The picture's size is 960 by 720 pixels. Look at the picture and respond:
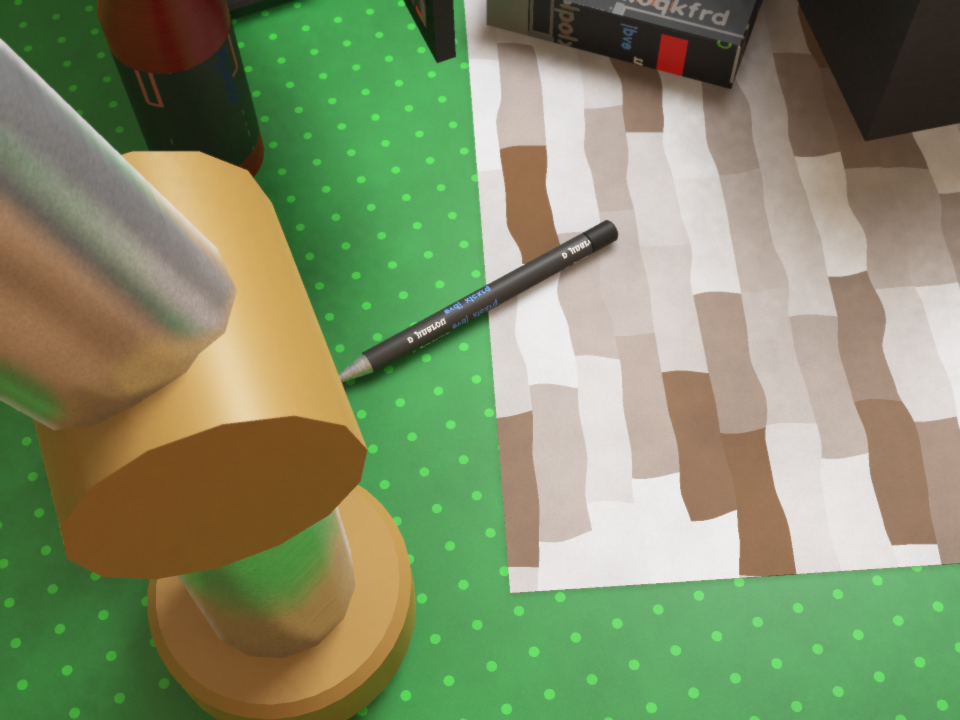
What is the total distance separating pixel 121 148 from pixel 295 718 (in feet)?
0.966

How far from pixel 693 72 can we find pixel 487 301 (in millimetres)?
164

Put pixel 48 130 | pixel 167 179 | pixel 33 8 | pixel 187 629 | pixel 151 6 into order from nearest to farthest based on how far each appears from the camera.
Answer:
pixel 48 130, pixel 167 179, pixel 187 629, pixel 151 6, pixel 33 8

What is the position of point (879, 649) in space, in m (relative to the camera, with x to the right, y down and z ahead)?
(0.149, 0.108, 0.467)

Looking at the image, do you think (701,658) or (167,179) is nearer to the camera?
(167,179)

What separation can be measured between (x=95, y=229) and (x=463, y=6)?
1.421 feet

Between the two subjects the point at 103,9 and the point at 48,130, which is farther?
the point at 103,9

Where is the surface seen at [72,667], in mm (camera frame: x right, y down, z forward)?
(-153, 115, 468)

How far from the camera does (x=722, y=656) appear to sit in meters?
0.466

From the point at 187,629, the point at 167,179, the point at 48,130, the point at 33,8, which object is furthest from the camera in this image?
the point at 33,8

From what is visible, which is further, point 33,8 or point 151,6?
point 33,8

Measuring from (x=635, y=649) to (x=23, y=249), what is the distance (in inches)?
12.33

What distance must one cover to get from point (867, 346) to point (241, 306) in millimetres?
330

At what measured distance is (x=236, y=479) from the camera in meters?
0.285

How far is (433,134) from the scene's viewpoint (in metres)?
0.591

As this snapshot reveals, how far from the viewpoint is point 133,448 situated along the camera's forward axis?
0.857 feet

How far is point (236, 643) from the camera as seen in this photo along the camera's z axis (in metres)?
0.426

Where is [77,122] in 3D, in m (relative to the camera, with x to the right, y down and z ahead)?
(-0.076, -0.045, 0.236)

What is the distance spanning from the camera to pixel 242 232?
0.299 meters

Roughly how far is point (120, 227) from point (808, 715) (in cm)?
32.6

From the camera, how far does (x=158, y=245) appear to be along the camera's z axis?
253 mm

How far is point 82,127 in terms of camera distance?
0.237 m

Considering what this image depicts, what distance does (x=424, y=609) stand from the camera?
0.477 m
